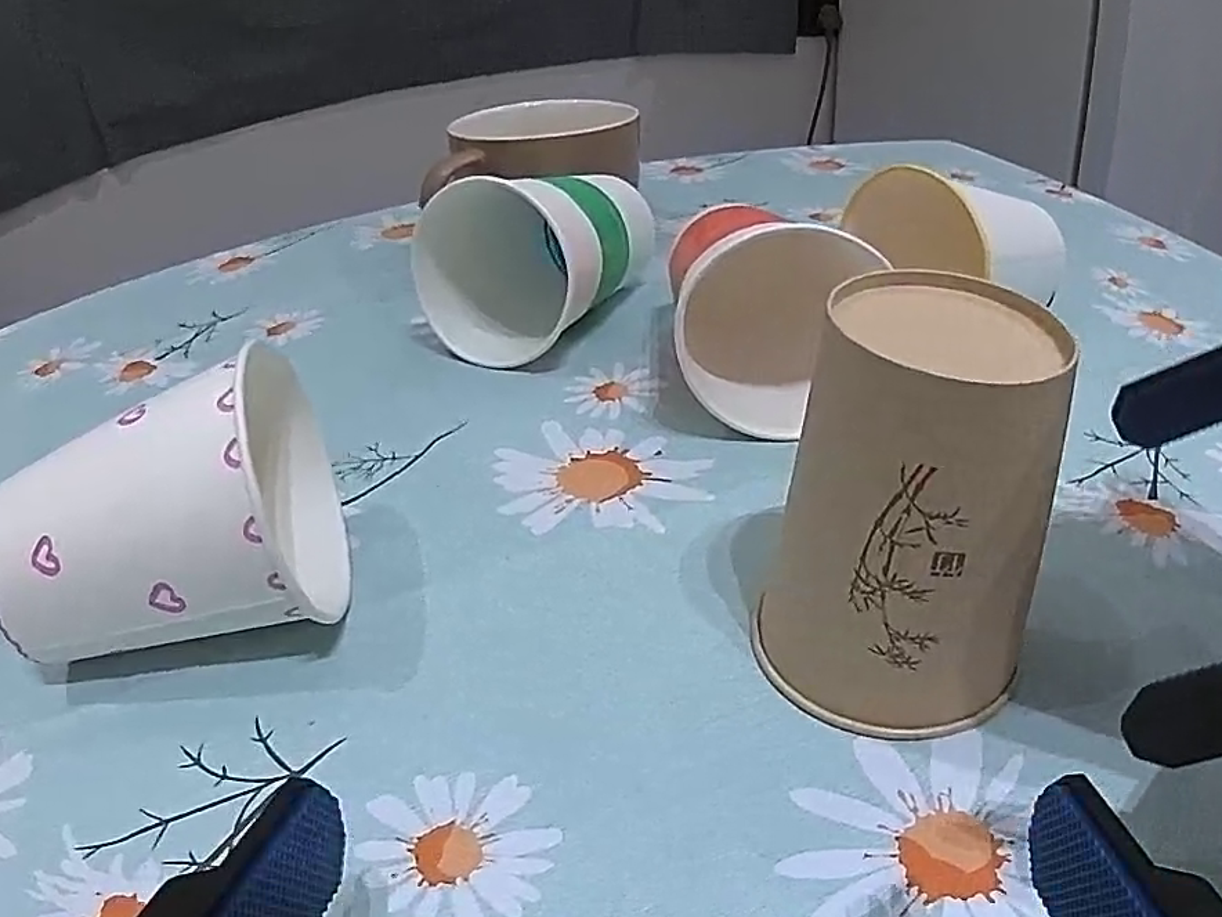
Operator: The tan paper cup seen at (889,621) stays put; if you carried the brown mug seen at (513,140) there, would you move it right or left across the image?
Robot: Right
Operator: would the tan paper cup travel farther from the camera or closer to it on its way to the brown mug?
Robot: Farther
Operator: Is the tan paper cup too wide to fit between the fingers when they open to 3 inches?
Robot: No
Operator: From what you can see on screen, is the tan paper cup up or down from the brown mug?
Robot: Down
